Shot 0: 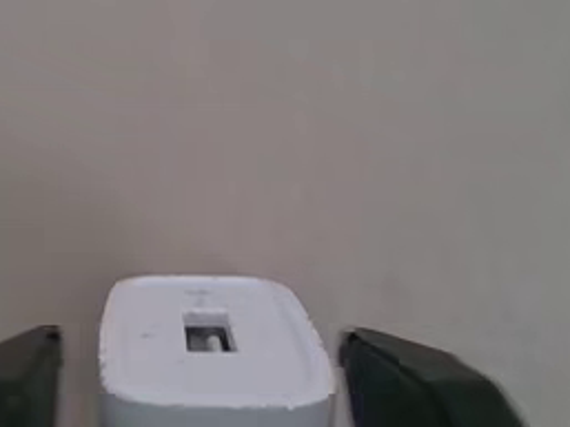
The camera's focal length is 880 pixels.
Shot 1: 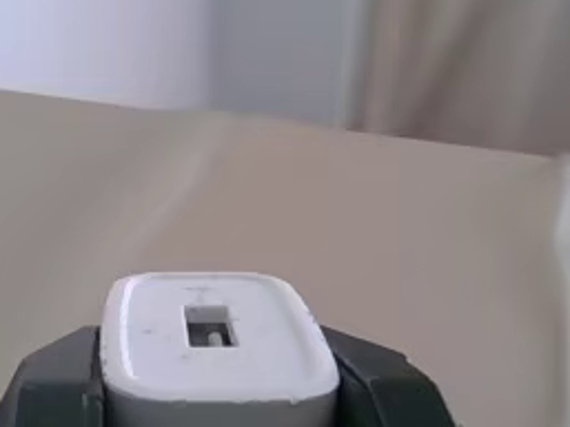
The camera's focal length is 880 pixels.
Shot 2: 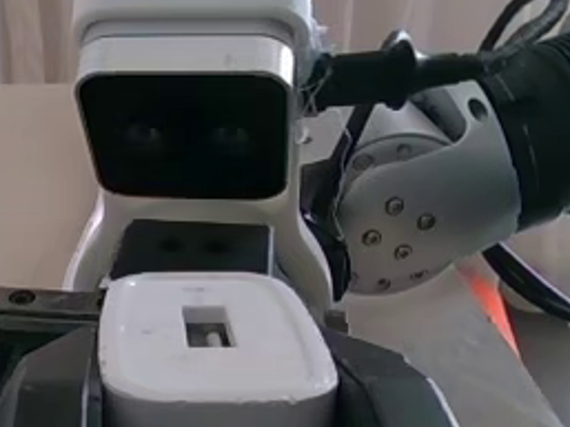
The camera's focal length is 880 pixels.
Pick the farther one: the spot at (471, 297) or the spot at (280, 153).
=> The spot at (471, 297)
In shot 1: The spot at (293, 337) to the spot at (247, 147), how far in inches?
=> 26.0 inches
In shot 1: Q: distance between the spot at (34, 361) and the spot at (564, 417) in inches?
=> 15.9 inches
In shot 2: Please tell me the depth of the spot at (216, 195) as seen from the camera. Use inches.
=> 7.4 inches
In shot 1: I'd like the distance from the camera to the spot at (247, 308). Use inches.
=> 3.6 inches
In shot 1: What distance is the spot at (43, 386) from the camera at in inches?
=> 2.9 inches
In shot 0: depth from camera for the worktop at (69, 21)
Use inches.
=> 4.2 inches
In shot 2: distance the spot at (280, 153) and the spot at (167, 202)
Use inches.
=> 1.1 inches
